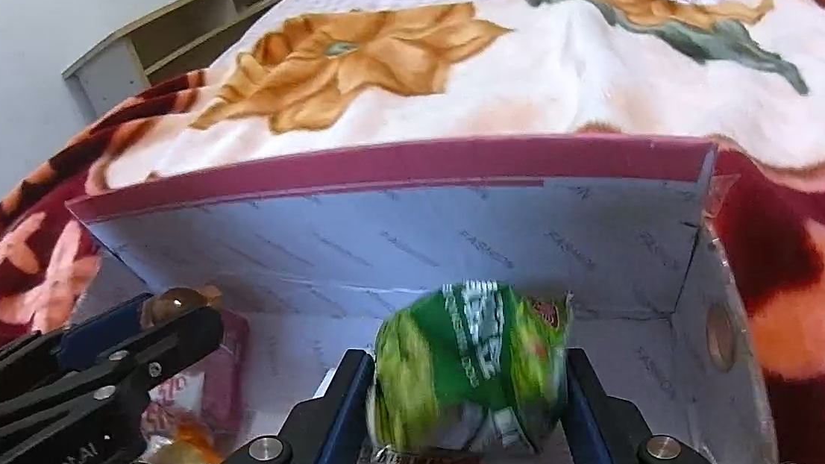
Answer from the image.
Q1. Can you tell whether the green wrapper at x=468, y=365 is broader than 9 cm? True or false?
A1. False.

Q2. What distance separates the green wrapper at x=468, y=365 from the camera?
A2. The camera is 9.9 cm from the green wrapper at x=468, y=365.

